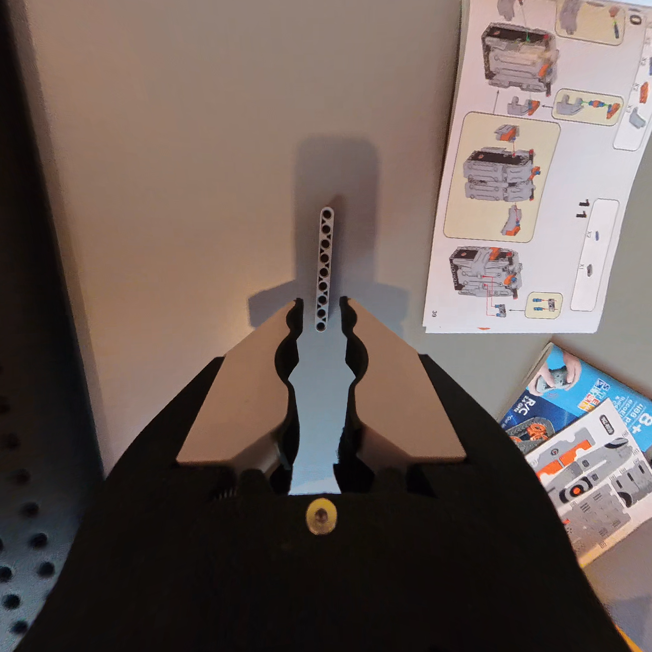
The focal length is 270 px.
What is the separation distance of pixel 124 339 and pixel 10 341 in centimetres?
4.7

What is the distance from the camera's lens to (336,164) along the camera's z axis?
0.509 ft

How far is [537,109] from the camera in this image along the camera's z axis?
154 millimetres

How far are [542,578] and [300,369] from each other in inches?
5.66

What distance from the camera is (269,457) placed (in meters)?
0.07

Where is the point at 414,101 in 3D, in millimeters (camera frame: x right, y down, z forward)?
(49, -125, 152)

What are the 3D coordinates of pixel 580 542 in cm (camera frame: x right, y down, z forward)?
(21.4, 18.2, 23.0)

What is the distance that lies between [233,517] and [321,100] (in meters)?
0.18

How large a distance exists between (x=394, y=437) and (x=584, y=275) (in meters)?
0.20

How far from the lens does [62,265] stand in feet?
0.50

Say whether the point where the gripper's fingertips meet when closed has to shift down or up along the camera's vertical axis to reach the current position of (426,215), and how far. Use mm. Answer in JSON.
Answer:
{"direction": "up", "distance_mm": 54}

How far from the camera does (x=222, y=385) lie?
83mm

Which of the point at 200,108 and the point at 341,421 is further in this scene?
the point at 341,421

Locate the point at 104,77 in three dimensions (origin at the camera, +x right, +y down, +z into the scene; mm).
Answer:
(-110, -124, 136)

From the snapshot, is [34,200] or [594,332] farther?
[594,332]

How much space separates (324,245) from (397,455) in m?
0.13

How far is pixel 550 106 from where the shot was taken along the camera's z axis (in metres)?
0.15

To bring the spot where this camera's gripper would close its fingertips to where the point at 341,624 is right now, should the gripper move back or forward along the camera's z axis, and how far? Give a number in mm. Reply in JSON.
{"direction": "back", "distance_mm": 114}

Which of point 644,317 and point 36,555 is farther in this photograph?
point 644,317

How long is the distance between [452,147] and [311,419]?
187 mm

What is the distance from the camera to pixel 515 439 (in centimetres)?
20.3

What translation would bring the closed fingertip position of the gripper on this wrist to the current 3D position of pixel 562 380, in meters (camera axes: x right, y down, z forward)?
(0.168, 0.051, 0.039)

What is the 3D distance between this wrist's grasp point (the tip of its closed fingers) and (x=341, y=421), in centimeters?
8.8

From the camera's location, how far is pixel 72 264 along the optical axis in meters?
0.15

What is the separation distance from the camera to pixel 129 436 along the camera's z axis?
0.18 m

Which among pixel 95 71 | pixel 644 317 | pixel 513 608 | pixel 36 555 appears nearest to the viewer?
pixel 513 608

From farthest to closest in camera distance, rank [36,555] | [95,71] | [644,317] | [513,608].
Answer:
1. [644,317]
2. [36,555]
3. [95,71]
4. [513,608]
